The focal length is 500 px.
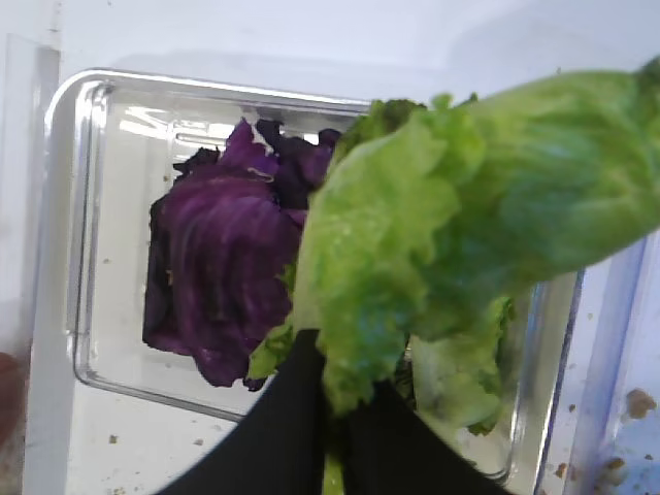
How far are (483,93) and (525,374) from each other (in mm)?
127

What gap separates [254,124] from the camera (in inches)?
8.85

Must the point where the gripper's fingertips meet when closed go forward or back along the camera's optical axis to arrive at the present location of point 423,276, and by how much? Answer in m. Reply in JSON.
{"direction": "back", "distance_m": 0.036}

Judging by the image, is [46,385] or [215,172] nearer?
[215,172]

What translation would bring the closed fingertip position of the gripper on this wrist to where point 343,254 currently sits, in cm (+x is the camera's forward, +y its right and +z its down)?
(-3.3, 0.2, -2.9)

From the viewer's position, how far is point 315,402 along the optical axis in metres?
0.09

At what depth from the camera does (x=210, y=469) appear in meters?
0.07

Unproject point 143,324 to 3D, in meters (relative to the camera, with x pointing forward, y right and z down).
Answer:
(0.258, -0.096, 0.047)

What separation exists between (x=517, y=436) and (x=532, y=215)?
0.609ft

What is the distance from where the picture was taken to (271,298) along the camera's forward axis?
214 millimetres

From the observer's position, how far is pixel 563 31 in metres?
0.21

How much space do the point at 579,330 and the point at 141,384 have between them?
0.22m

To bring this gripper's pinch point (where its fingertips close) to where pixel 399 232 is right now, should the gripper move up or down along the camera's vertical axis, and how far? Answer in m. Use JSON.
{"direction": "up", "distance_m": 0.033}

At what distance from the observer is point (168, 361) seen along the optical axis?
27.3cm

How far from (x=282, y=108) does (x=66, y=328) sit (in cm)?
17.1

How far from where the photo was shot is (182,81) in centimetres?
24.1

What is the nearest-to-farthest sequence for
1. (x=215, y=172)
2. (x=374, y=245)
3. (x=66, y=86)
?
1. (x=374, y=245)
2. (x=215, y=172)
3. (x=66, y=86)

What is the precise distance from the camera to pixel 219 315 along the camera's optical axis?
219 mm

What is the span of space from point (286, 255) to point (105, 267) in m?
0.13

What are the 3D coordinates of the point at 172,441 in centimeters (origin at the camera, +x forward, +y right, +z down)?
(27.6, -8.7, 11.4)

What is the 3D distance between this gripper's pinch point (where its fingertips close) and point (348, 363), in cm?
3.6

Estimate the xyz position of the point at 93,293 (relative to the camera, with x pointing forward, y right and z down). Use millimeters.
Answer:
(280, -132, 34)

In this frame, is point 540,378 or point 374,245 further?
point 540,378

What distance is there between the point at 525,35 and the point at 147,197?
19.8cm

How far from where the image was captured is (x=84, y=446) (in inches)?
11.45

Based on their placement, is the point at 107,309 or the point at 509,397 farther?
the point at 107,309

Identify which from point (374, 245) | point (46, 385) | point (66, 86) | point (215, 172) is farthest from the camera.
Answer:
point (46, 385)
